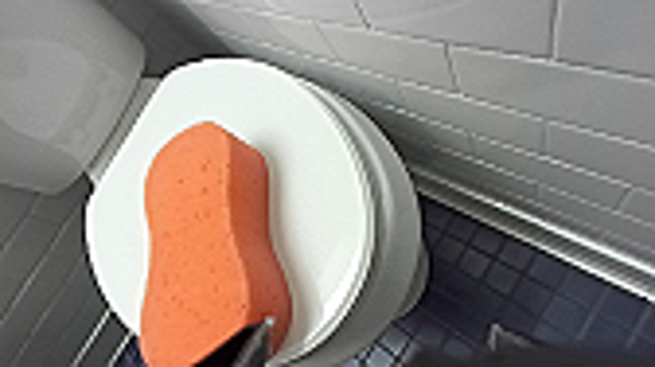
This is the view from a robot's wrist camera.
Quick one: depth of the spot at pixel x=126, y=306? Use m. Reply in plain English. Approximately 0.405 m.
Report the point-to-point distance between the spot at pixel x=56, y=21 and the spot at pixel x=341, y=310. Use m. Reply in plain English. Straight line: 0.602 m.
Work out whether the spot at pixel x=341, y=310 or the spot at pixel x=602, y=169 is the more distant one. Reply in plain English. the spot at pixel x=602, y=169
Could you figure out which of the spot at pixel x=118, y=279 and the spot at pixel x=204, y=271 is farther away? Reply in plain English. The spot at pixel x=118, y=279, it's more distant.
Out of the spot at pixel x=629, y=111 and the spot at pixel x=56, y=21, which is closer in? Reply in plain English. It's the spot at pixel x=629, y=111.
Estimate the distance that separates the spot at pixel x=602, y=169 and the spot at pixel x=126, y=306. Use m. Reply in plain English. Approximately 0.531 m.
